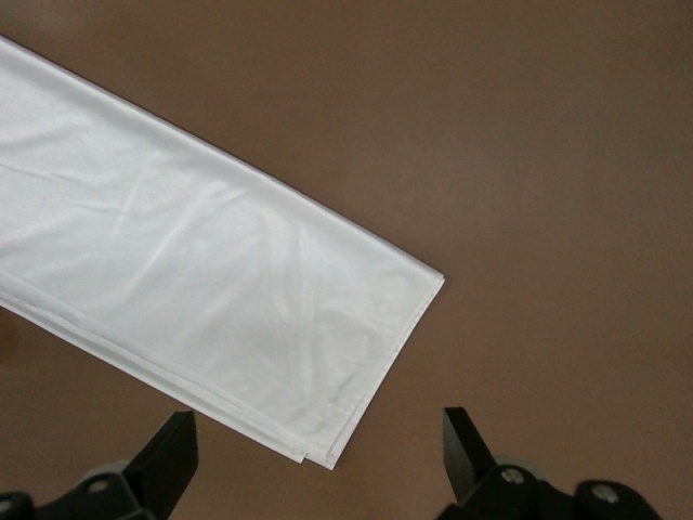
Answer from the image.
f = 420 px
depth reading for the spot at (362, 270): 605 mm
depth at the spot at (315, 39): 581 mm
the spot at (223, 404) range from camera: 633 mm
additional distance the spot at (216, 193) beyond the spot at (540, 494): 505 mm
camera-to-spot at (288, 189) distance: 598 mm
